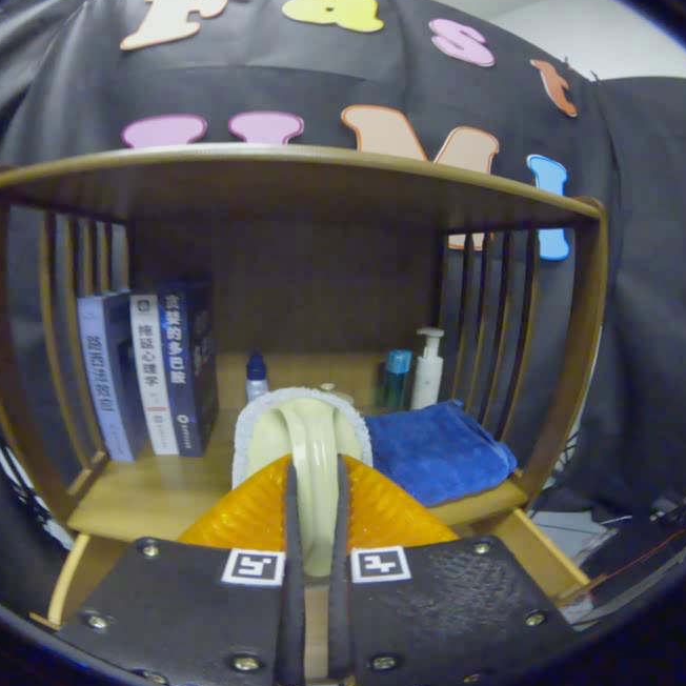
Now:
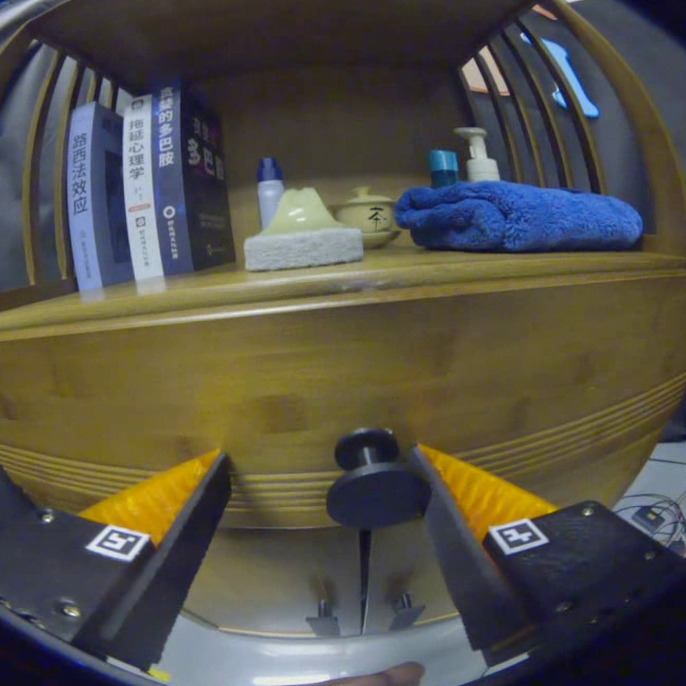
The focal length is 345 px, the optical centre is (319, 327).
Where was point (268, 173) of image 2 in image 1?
[255, 372]
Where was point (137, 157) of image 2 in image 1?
[150, 366]
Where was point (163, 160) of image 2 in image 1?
[175, 378]
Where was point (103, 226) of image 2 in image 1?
[126, 414]
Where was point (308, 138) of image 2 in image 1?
[290, 311]
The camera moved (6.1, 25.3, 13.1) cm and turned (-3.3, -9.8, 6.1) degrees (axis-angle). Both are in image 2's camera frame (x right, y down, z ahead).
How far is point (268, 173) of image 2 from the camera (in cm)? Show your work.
Same point in image 1: (255, 372)
Lens distortion: too large to triangulate
Estimated depth: about 35.9 cm
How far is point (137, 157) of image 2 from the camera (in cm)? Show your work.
Same point in image 1: (150, 366)
Lens distortion: too large to triangulate
Estimated depth: about 28.3 cm
